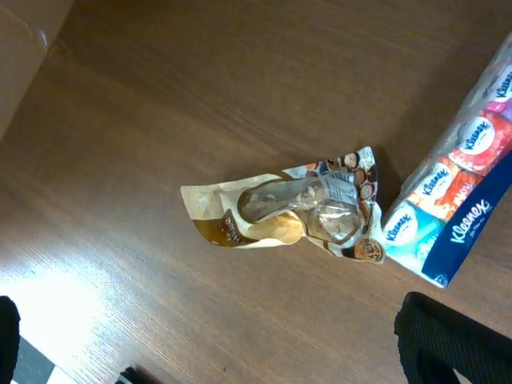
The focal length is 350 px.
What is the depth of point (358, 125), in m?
0.405
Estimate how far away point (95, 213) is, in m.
0.480
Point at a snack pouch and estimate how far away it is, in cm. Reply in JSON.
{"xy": [309, 202], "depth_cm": 36.1}
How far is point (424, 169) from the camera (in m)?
0.345
